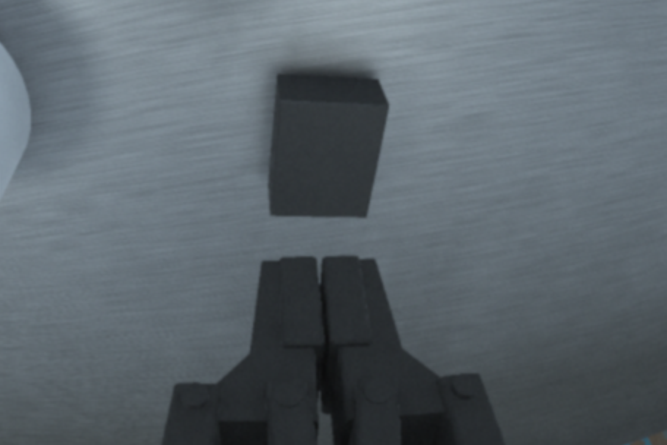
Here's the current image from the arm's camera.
forward fingertip travel left to the box at (325, 145) (cm) = 12
pixel (514, 40) distance from viewpoint (cm) = 25
pixel (514, 40) sideways correction (cm; positive means right) = 10
